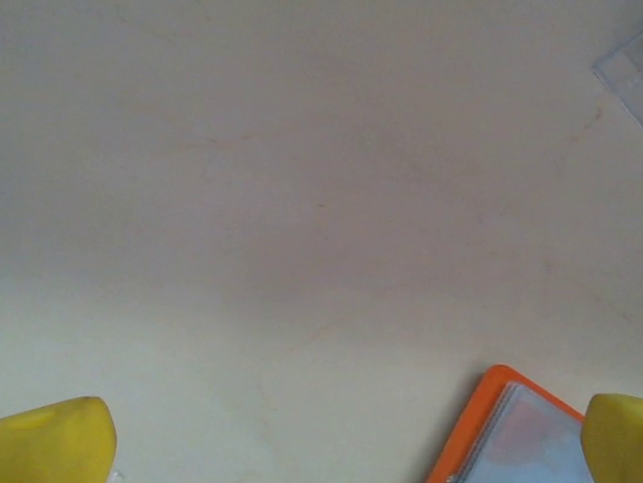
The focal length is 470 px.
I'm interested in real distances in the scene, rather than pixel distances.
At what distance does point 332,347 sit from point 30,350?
4.52 inches

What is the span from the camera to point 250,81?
20.2 cm

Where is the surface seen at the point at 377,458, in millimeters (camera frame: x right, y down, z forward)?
(23, 88, 189)

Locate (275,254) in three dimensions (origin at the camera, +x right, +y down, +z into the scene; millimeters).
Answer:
(-19, 5, 194)

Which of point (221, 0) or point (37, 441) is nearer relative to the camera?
point (37, 441)

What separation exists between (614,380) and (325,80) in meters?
0.188

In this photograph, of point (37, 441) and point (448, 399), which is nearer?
point (37, 441)

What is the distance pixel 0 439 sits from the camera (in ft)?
0.247

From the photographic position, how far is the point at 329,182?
20.1 centimetres

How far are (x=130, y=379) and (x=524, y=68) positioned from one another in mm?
220

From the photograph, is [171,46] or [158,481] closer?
[158,481]

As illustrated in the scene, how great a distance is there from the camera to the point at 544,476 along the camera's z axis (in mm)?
196

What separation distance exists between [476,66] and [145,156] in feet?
0.502

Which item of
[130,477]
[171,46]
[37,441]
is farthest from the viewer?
[171,46]

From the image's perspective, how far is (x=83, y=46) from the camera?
19.5 cm

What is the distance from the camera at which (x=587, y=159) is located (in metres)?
0.218

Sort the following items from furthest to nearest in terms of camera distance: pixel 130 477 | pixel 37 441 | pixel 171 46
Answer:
pixel 171 46 → pixel 130 477 → pixel 37 441

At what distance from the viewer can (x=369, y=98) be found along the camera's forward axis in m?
0.208

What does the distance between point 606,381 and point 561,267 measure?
0.182 ft

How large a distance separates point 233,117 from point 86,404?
5.45 inches

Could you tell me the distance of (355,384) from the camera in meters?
0.192

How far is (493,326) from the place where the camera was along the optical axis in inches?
7.96

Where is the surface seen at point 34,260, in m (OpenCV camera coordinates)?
(-0.110, 0.007, 0.183)
